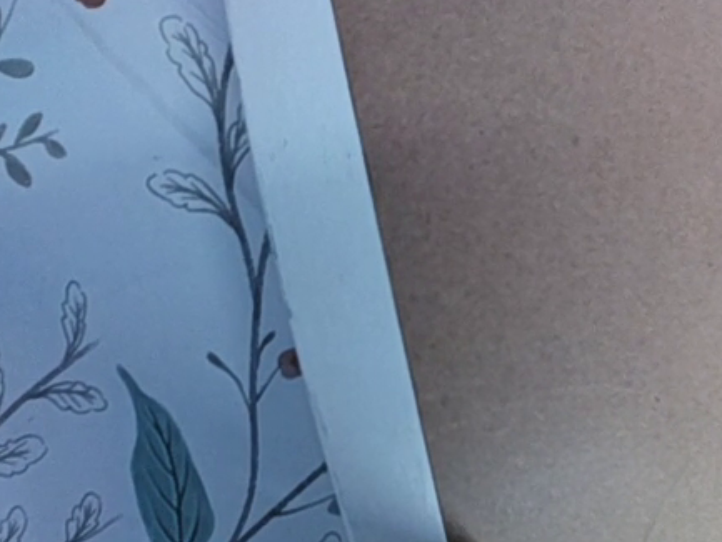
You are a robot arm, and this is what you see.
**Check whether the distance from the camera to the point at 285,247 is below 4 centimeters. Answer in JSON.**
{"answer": false}

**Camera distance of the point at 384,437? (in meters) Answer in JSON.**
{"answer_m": 0.087}

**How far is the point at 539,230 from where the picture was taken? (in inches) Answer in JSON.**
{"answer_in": 3.6}

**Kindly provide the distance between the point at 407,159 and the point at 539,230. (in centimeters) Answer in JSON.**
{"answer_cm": 2.5}

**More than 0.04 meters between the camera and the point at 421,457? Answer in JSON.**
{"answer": true}

